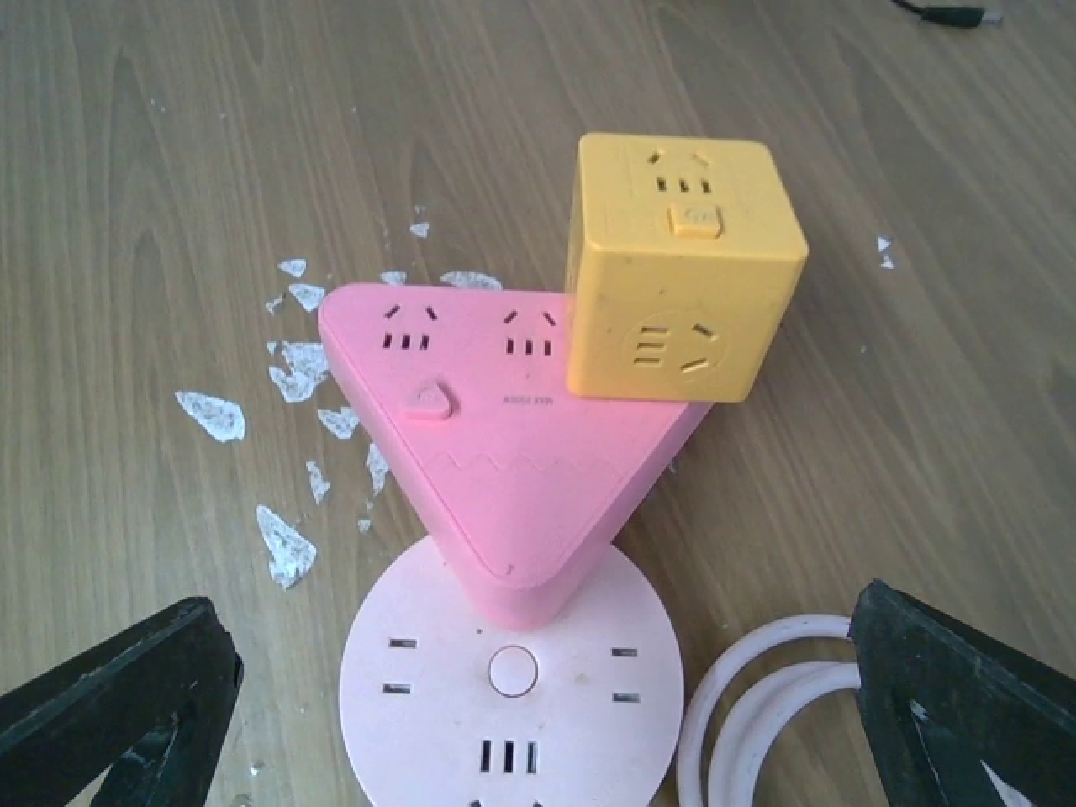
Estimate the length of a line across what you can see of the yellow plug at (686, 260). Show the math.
Real size ~ 8.0 cm
Edges: (680, 399), (693, 139)
Apparent size = sqrt((693 - 680)**2 + (399 - 139)**2) = 260 px
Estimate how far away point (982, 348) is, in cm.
26.0
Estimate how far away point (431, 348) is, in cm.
22.2
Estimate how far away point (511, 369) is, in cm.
21.7
